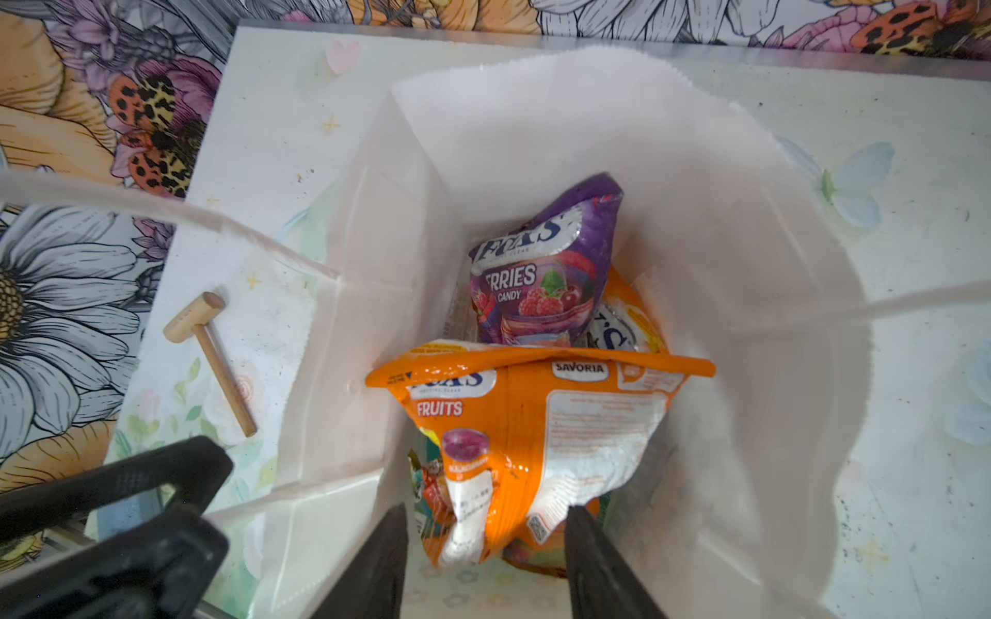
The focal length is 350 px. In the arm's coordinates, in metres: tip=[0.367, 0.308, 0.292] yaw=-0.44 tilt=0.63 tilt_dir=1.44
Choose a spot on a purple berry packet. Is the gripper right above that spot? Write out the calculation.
Purple berry packet: at (547, 269)
Going straight down, the gripper lands at: (501, 487)
Gap right in the picture ~ 0.018 m
Gap up in the picture ~ 0.091 m
Picture right, in the arm's axes = (cos(yaw), sin(yaw)) = (cos(-0.44), sin(-0.44)) = (0.905, -0.426)
Picture up, in the arm's axes = (-sin(yaw), cos(yaw)) = (0.426, 0.905)
Move = gap right * picture right + gap up * picture up = 0.018 * (0.905, -0.426) + 0.091 * (0.426, 0.905) = (0.055, 0.075) m
Goal = tip + move = (0.367, 0.308) + (0.055, 0.075) = (0.422, 0.383) m
Distance to move = sqrt(0.055**2 + 0.075**2) = 0.093 m
Lined up (within 0.02 m)? 0.093 >= 0.02, so no
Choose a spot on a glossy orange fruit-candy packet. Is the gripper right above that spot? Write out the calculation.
Glossy orange fruit-candy packet: at (536, 418)
Going straight down, the gripper lands at: (501, 487)
Gap right in the picture ~ 0.014 m
Gap up in the picture ~ 0.023 m
Picture right, in the arm's axes = (cos(yaw), sin(yaw)) = (cos(-0.44), sin(-0.44)) = (0.905, -0.426)
Picture up, in the arm's axes = (-sin(yaw), cos(yaw)) = (0.426, 0.905)
Move = gap right * picture right + gap up * picture up = 0.014 * (0.905, -0.426) + 0.023 * (0.426, 0.905) = (0.022, 0.015) m
Goal = tip + move = (0.367, 0.308) + (0.022, 0.015) = (0.389, 0.323) m
Distance to move = sqrt(0.022**2 + 0.015**2) = 0.027 m
Lined up (within 0.02 m)? 0.027 >= 0.02, so no
